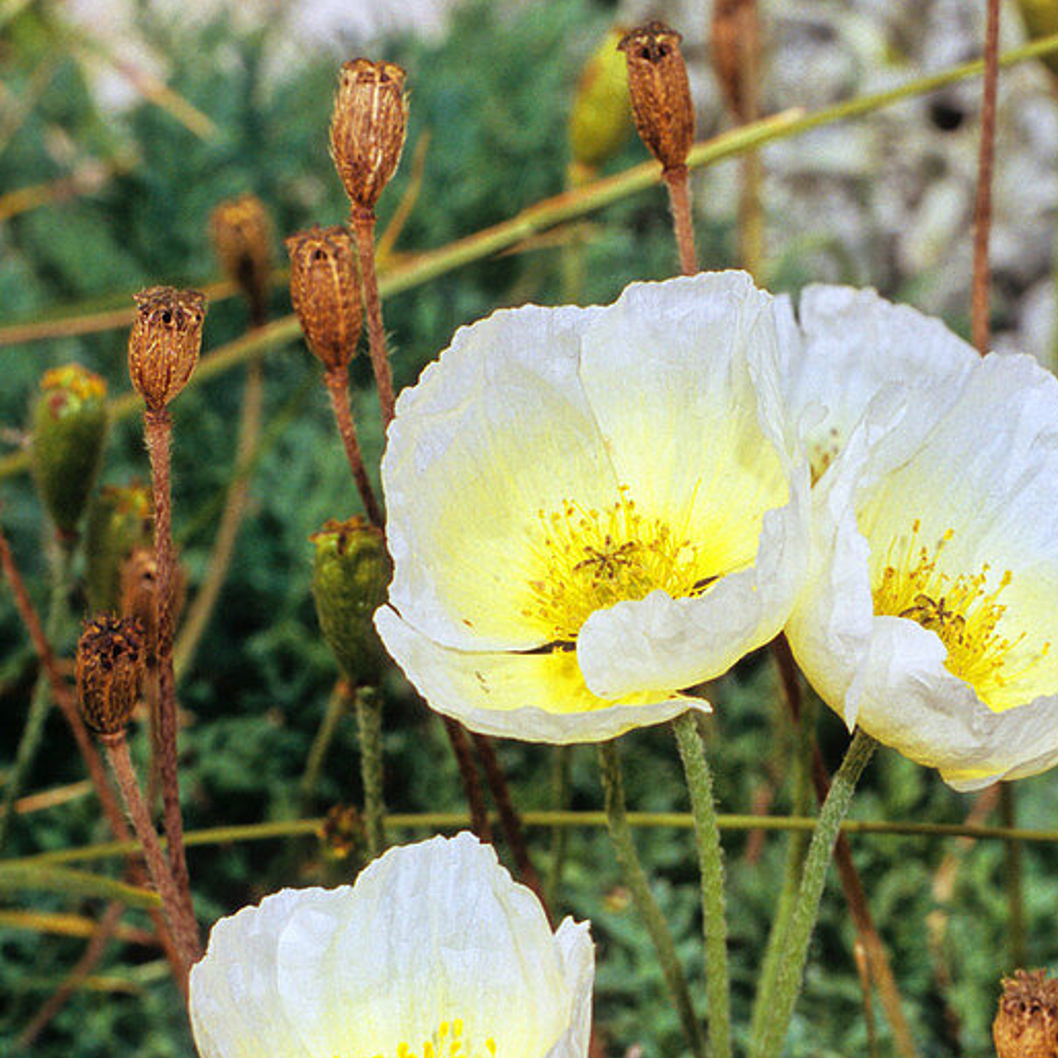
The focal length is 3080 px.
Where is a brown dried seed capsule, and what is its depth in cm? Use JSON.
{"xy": [659, 93], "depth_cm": 29.5}
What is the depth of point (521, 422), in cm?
29.5
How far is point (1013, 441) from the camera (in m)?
0.302
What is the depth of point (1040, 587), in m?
0.301
